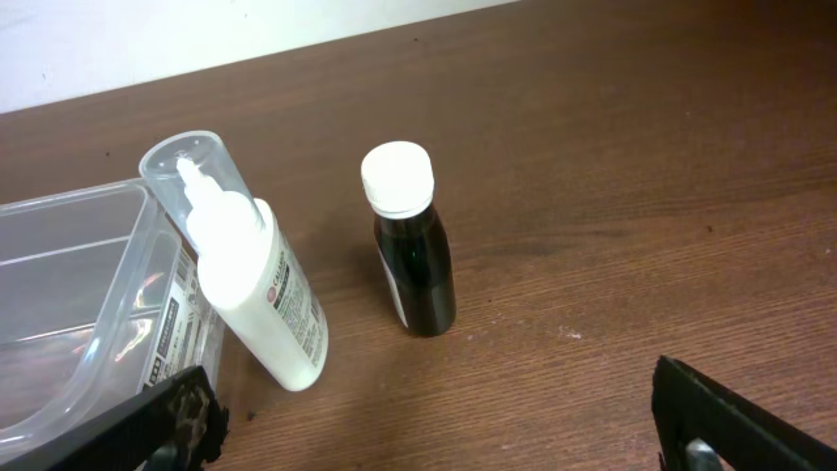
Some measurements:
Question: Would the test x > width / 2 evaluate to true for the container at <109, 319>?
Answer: no

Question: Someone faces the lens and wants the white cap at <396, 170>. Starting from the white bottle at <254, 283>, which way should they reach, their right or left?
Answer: left

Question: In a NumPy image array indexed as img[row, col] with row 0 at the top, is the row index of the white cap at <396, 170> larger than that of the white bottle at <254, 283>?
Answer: no

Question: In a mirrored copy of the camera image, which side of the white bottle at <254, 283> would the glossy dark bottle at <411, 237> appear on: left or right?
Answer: left

